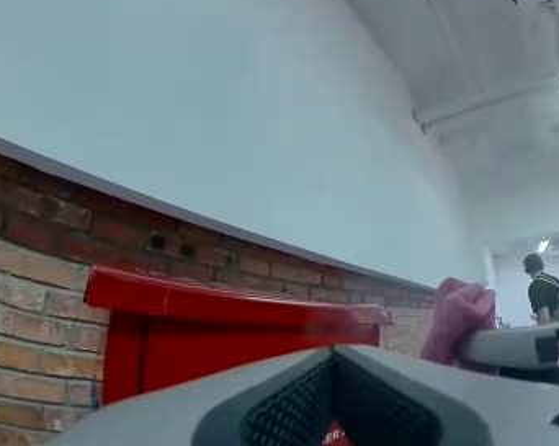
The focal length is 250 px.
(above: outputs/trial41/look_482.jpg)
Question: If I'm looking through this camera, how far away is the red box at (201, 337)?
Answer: Somewhere near 17.8 cm.

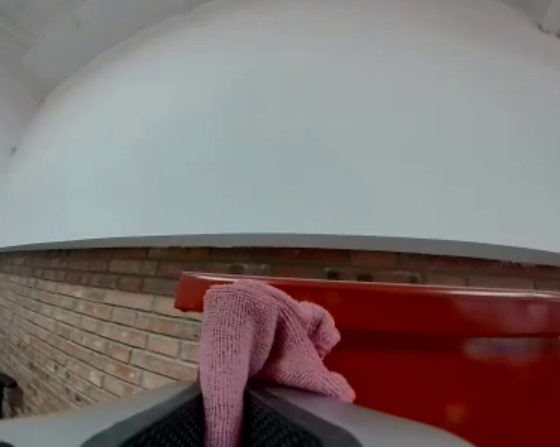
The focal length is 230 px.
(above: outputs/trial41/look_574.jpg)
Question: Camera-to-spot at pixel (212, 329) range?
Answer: I'd say 8.5 cm.

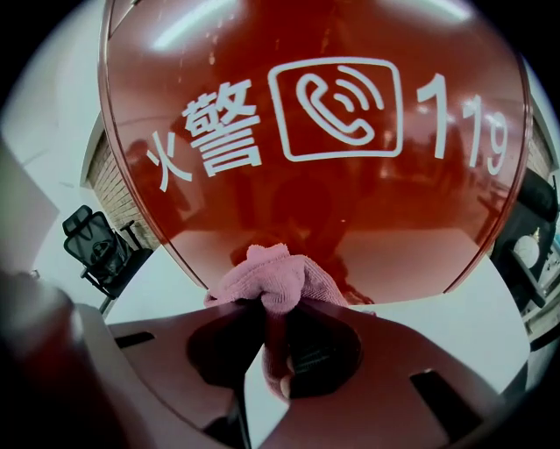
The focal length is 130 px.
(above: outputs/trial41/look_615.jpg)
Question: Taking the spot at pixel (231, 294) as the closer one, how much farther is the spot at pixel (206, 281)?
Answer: Roughly 4.9 cm farther from the camera.

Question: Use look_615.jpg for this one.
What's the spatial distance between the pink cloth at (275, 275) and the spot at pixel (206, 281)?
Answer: I'd say 10.3 cm.

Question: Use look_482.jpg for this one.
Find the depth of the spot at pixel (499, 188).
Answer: The spot at pixel (499, 188) sits about 223.9 cm away.

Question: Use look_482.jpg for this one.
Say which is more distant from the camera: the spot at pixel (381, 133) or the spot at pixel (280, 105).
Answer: The spot at pixel (381, 133) lies farther out.

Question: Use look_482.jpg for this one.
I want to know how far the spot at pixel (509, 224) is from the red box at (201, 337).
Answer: Estimated: 332.3 cm.

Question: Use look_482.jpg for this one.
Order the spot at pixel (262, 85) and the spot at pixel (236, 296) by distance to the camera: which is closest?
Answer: Looks like the spot at pixel (236, 296).

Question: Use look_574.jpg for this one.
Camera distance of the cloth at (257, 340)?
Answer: The depth is 8.8 cm.

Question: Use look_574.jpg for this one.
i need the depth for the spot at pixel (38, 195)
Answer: Estimated at 71.2 cm.

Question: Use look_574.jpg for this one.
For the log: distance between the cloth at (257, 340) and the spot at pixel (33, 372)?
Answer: It's about 132.3 cm.

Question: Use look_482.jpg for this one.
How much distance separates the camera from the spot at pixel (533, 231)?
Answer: It's 188.0 cm away.

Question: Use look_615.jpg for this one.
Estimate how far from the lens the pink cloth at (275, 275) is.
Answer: The camera is 8.5 cm from the pink cloth at (275, 275).

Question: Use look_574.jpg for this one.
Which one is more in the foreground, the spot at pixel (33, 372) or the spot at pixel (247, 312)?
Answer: Closer: the spot at pixel (247, 312)

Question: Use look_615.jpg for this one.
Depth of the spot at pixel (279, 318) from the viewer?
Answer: Its depth is about 8.3 cm.

